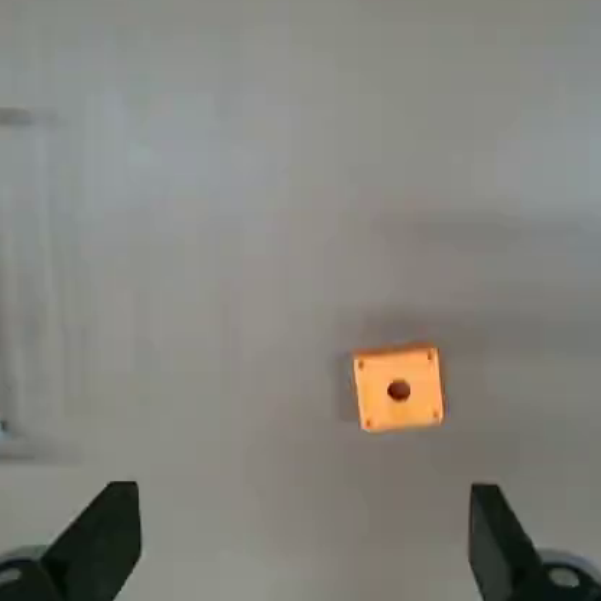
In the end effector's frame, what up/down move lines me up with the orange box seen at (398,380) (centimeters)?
down 6.1 centimeters
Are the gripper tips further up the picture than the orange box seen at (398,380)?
no
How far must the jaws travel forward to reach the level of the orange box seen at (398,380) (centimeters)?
about 36.0 centimeters
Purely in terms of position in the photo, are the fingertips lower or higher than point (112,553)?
higher
